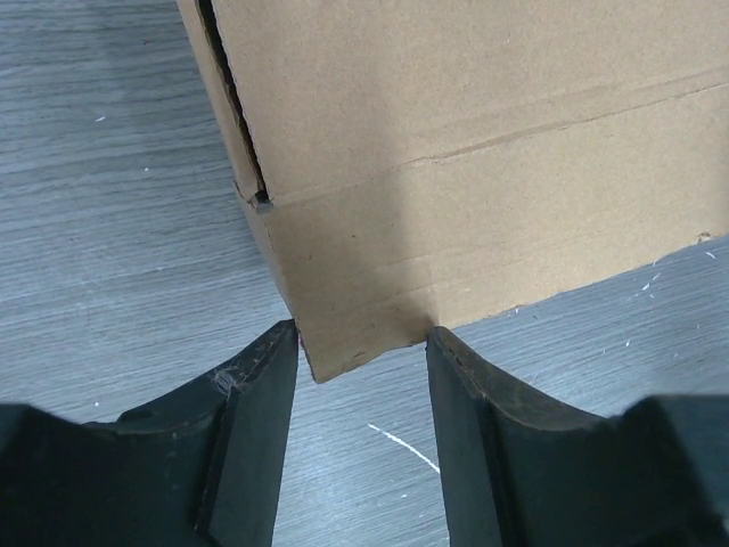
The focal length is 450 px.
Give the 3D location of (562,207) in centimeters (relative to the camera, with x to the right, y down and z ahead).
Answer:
(6.1, -2.1, 13.7)

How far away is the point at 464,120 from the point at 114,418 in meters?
0.187

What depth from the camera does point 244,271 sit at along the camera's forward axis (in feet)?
0.628

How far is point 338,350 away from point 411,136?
0.215ft

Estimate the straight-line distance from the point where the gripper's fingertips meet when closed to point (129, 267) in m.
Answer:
0.097

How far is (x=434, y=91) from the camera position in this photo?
11.2cm

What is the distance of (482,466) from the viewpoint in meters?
0.078

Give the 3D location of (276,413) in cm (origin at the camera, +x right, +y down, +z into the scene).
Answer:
(-2.3, 3.5, 11.4)

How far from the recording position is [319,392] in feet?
0.729

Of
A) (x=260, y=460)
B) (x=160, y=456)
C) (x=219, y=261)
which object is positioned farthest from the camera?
(x=219, y=261)

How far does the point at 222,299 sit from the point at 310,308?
0.079 metres

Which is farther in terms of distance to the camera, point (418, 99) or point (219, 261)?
point (219, 261)

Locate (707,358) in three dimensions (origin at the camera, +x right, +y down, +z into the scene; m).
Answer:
(0.243, 0.059, 0.313)

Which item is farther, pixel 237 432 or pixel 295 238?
pixel 295 238

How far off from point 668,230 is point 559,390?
5.93 inches

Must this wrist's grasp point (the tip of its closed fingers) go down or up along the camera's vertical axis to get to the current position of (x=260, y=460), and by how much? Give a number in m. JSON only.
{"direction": "down", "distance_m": 0.024}

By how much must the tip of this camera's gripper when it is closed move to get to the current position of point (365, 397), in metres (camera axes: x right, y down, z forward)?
(0.002, 0.046, 0.082)

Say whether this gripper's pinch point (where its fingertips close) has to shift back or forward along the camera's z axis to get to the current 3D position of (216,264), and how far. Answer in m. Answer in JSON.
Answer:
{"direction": "forward", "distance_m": 0.038}

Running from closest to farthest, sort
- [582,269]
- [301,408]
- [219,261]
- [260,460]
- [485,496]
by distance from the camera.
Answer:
[485,496] < [260,460] < [582,269] < [219,261] < [301,408]

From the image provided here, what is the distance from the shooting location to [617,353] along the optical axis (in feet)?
0.924

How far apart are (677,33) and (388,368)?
17.5 centimetres

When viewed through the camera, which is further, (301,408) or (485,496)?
(301,408)

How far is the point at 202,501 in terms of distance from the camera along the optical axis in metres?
0.066

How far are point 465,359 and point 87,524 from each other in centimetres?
8.2

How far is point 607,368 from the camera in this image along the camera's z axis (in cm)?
28.3

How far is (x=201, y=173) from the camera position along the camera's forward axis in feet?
0.571

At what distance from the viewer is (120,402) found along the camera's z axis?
7.58 inches
